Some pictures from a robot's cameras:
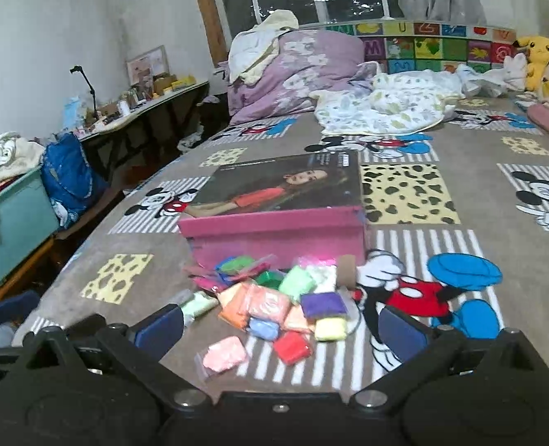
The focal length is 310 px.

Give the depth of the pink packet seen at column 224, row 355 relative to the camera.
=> Depth: 35.4 cm.
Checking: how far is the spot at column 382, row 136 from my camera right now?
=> Somewhere near 89.8 cm.
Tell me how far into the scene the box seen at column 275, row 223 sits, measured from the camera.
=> Approximately 43.3 cm.
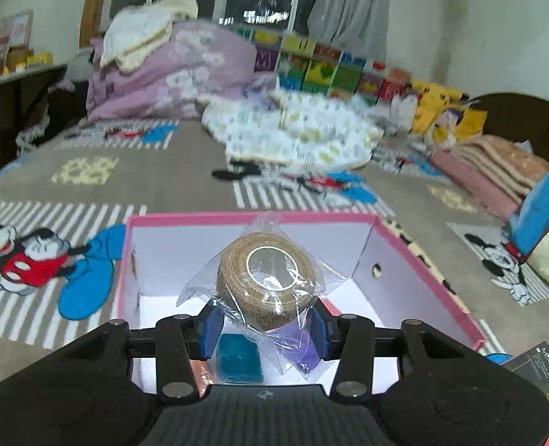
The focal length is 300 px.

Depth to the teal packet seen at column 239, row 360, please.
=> 23.8 cm.
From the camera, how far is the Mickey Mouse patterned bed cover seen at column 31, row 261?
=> I'd estimate 29.5 cm.
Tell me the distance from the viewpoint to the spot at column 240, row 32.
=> Close to 131.8 cm.
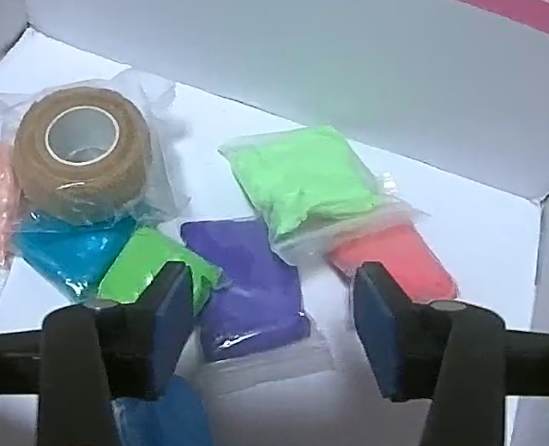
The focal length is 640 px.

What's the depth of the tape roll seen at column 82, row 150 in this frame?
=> Looks like 22.8 cm.
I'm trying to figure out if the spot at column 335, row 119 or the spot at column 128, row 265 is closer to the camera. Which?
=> The spot at column 128, row 265 is nearer the lens.
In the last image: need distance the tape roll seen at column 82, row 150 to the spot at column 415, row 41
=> The distance is about 13.5 cm.
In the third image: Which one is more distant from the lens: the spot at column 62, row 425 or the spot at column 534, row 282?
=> Looks like the spot at column 534, row 282.
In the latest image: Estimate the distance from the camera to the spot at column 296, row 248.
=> The camera is 23.6 cm from the spot at column 296, row 248.
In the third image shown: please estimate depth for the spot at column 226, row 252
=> Somewhere near 24.7 cm.
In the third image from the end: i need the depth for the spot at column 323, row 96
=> The camera is 123.9 cm from the spot at column 323, row 96.
